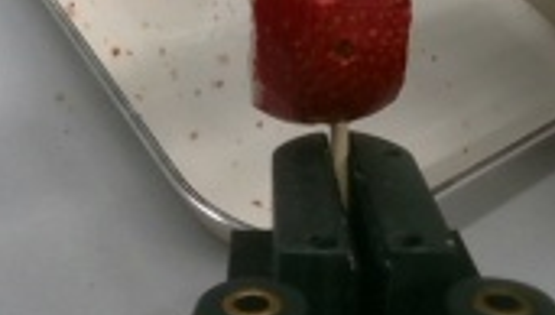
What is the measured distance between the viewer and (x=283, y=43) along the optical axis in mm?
83

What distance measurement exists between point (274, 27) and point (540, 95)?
0.461 feet

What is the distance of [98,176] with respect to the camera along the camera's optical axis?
0.159 metres

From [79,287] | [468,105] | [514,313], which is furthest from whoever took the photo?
[468,105]

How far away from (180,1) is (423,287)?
0.140 metres

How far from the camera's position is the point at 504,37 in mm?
214

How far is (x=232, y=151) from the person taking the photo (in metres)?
0.167

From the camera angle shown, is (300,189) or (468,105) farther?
(468,105)

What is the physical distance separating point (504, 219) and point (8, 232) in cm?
11.6

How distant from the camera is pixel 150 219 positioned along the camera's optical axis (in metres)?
0.155

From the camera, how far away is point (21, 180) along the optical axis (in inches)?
6.10

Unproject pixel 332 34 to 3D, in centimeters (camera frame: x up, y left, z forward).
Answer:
(1.4, -0.6, 8.1)

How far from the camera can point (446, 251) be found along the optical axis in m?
0.074

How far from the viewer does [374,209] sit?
8.2 cm

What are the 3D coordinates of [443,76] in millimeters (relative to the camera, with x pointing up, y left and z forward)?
(23, -46, 199)

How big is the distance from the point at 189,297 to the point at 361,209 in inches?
2.80

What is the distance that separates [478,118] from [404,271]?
0.127 meters

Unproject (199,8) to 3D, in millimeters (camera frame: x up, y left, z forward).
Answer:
(41, 22, 195)

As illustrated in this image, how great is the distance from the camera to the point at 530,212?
17.8 cm

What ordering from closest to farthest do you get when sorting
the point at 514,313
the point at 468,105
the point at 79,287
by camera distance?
the point at 514,313, the point at 79,287, the point at 468,105

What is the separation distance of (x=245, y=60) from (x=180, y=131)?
0.031 m

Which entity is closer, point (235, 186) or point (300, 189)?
point (300, 189)

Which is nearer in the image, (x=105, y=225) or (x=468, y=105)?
(x=105, y=225)
